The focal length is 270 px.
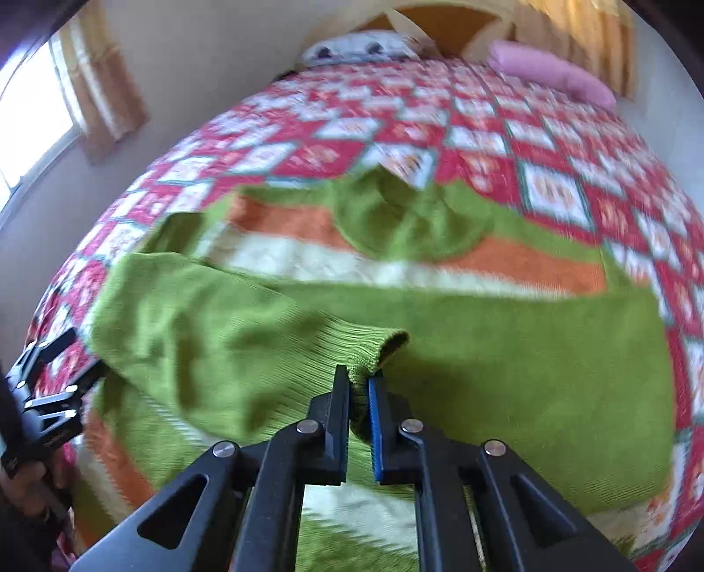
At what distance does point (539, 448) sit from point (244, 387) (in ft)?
0.52

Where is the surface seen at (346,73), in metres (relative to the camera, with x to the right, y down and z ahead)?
(-0.032, -0.841, 0.723)

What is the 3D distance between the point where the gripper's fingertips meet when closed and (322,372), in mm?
18

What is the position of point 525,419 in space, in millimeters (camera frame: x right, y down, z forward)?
(85, 58, 106)

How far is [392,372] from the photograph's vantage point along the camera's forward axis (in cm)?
13.5

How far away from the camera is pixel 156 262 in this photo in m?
0.19

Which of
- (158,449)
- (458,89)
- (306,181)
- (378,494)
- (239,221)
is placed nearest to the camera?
(378,494)

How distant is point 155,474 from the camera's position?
115 mm

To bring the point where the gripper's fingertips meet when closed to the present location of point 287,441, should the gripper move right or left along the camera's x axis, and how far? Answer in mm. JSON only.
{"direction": "left", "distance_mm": 20}

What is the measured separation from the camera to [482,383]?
12.2 centimetres

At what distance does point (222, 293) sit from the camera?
0.18 m

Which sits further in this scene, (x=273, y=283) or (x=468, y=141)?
(x=468, y=141)

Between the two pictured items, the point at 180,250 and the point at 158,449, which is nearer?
the point at 158,449

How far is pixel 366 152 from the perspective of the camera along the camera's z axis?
0.28m

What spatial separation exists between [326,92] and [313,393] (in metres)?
0.73

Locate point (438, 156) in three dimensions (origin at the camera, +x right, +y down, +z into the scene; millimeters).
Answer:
(95, -168, 268)

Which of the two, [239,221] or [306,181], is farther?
[306,181]

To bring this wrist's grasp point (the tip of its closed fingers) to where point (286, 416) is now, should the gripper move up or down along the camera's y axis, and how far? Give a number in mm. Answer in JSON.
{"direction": "down", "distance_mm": 22}

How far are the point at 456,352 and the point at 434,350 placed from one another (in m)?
0.01

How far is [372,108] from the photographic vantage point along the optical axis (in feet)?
1.29

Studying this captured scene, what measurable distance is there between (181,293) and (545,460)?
25.8 centimetres

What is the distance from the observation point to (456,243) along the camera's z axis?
184 mm

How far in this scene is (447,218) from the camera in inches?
7.61

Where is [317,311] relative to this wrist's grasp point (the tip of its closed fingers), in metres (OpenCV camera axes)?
(-0.022, -0.032, 0.027)

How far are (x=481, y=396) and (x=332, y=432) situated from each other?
0.271 ft

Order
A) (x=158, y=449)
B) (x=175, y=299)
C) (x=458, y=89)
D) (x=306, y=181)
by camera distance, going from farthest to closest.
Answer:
(x=458, y=89) > (x=306, y=181) > (x=175, y=299) > (x=158, y=449)

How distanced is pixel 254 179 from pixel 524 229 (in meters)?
0.29
